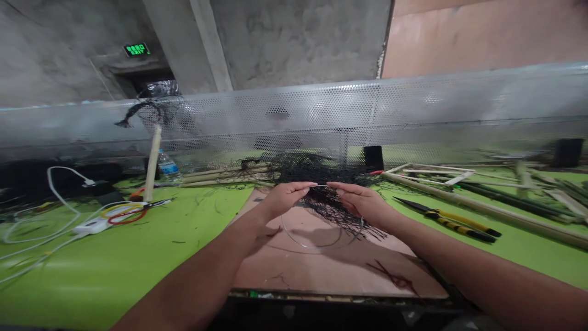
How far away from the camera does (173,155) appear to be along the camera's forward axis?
1.244 m

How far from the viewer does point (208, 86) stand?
181.0 centimetres

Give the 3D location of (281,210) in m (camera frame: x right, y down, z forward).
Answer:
(-0.022, 0.114, 0.283)

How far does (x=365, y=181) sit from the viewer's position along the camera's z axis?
564mm

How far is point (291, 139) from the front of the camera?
162.4 centimetres

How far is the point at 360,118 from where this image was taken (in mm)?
1831

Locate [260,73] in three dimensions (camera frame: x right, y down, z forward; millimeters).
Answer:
(-440, -1685, 1979)

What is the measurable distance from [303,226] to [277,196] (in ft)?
0.539

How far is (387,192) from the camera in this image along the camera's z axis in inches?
20.49

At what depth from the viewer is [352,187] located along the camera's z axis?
311 millimetres

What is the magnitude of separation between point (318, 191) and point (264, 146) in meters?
1.191

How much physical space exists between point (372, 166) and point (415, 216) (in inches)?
13.49

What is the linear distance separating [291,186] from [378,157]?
0.571 metres

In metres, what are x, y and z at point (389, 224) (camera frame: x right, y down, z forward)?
(0.174, 0.139, 0.260)

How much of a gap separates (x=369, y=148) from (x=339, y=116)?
1.335 metres

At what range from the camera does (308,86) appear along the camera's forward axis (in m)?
2.026

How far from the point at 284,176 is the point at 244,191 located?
18.3cm

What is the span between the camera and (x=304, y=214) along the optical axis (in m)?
0.431
